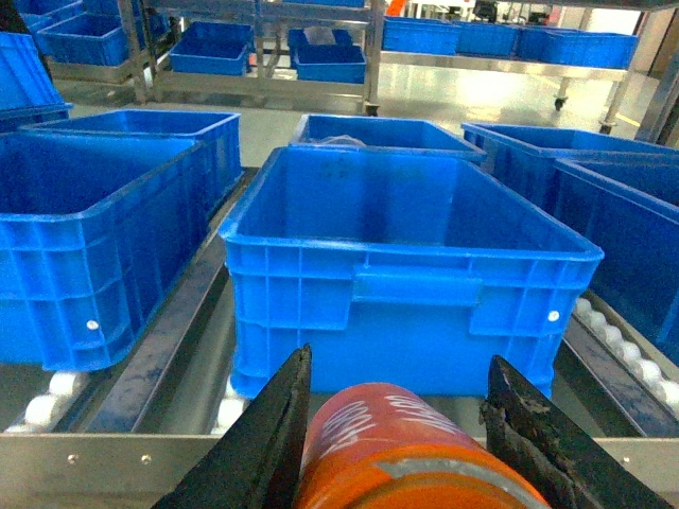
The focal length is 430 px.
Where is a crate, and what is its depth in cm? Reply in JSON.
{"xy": [408, 227], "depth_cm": 76.5}
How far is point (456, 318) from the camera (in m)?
0.379
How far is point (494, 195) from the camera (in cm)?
57.1
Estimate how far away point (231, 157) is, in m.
1.032
